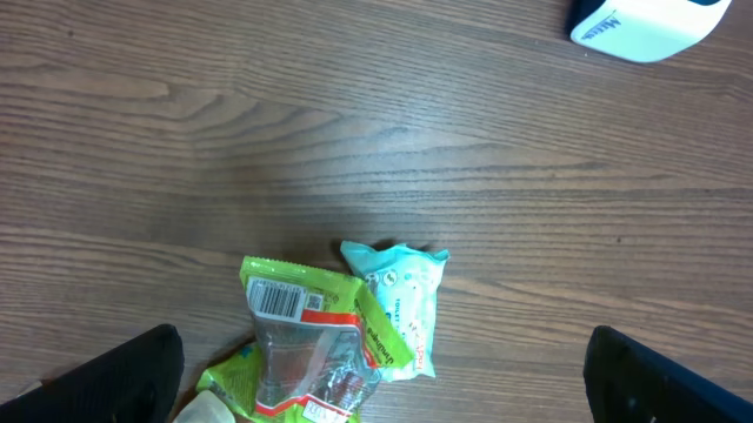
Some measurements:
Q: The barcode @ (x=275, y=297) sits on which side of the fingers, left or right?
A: Left.
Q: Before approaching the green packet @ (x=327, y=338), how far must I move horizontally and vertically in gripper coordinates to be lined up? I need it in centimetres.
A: 3.4 cm left, 11.9 cm down.
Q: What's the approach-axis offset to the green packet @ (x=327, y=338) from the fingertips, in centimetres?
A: 12.4 cm.
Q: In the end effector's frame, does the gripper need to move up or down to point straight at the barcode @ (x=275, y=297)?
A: Down.
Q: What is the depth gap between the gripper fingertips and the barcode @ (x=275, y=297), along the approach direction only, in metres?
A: 0.125 m.
